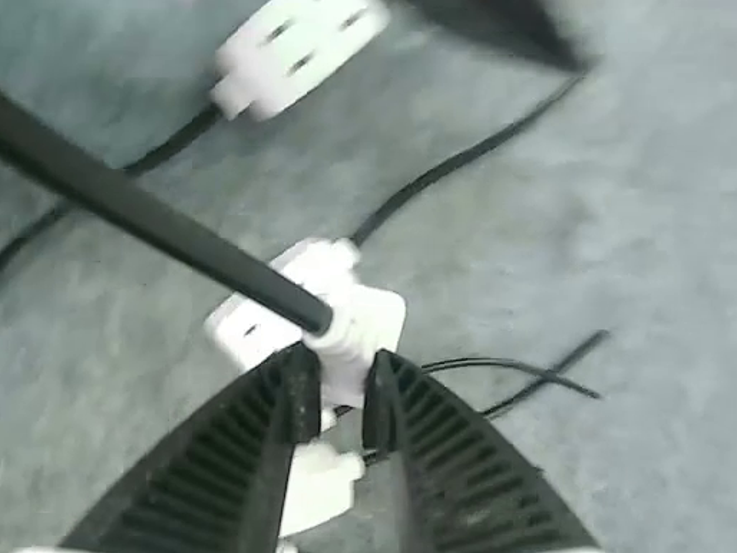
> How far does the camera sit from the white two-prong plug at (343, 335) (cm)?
12.6 cm
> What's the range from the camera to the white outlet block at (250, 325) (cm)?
21.8 cm
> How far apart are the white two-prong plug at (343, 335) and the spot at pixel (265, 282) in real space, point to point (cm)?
2.5 cm
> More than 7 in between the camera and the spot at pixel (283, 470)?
No
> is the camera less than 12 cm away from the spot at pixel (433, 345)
No
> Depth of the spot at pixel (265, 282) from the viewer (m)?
0.107 m
